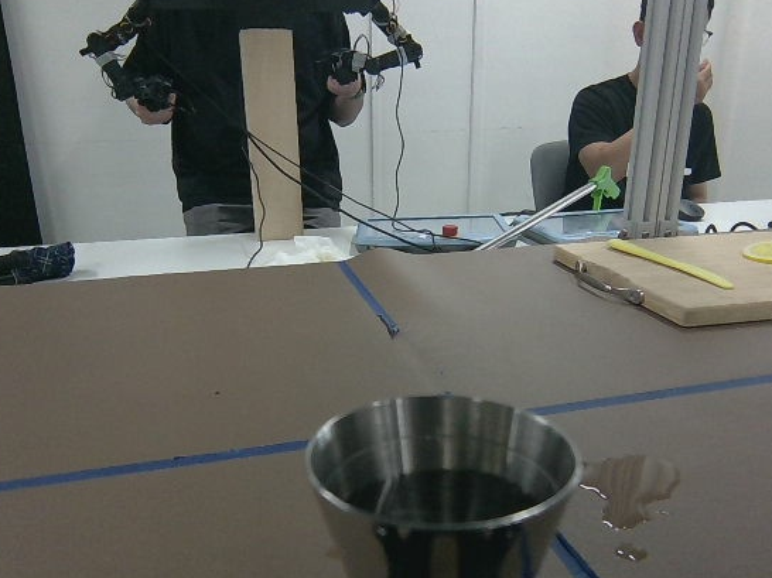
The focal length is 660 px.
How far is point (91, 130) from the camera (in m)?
2.334
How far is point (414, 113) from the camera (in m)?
2.633
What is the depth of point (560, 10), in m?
2.656
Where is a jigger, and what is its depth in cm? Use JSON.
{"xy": [444, 491], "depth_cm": 19.7}
